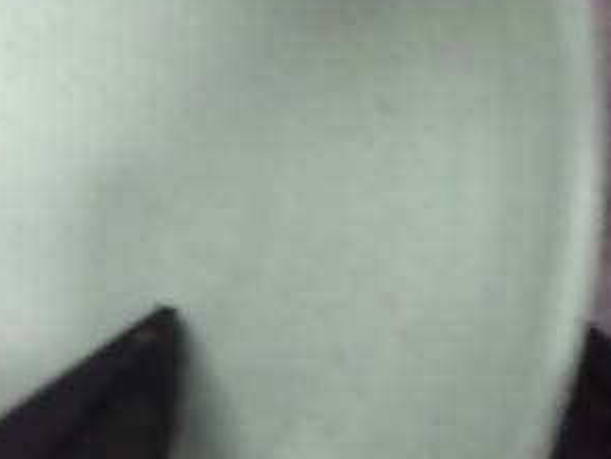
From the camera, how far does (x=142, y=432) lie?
0.381 ft

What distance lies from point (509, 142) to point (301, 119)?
0.031 metres

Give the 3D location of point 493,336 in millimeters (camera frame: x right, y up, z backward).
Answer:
(21, -12, -107)

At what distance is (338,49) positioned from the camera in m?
0.122

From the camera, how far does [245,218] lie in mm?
129

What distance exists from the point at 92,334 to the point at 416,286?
0.157 ft

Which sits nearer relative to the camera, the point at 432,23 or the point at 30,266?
the point at 432,23

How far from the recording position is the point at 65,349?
13.6cm

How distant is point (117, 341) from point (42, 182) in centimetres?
3.0

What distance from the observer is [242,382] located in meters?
0.129

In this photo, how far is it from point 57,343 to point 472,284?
60 mm

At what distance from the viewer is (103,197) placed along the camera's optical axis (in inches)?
5.33

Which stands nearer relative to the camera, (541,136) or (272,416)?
(541,136)

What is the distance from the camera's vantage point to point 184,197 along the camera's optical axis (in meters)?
0.132

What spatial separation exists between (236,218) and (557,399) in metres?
0.050

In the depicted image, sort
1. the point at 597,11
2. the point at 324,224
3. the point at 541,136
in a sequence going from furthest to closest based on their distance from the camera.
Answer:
the point at 597,11, the point at 324,224, the point at 541,136

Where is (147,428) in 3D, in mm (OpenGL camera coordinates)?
(-19, -24, -117)

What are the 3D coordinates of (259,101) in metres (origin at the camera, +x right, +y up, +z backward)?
(-0.006, 0.017, -0.128)

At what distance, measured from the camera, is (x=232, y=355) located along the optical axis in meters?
0.130

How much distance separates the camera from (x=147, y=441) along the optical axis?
0.117 metres

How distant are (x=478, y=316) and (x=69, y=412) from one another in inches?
1.79

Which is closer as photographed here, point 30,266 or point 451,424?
point 451,424

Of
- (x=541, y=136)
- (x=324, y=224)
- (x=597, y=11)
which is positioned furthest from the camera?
(x=597, y=11)
